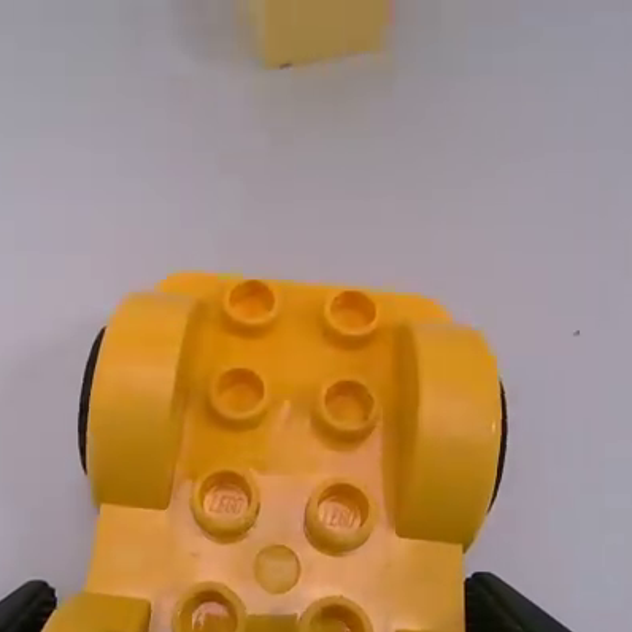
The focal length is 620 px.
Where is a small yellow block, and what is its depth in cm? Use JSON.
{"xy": [297, 30], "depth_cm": 15.4}
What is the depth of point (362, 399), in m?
0.09
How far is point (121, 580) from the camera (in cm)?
8.2
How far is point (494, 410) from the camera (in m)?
0.08
